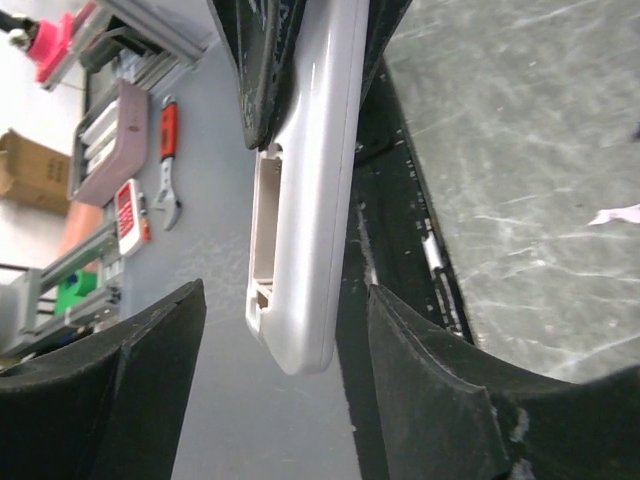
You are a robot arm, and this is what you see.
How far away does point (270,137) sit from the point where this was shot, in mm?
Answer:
142 mm
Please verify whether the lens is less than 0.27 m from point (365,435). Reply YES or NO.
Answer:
NO
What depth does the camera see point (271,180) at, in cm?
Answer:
15.6 cm
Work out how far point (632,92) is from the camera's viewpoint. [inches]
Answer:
12.7 in
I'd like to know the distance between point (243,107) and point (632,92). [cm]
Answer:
31.5 cm
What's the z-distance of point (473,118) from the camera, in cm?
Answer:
39.4 cm
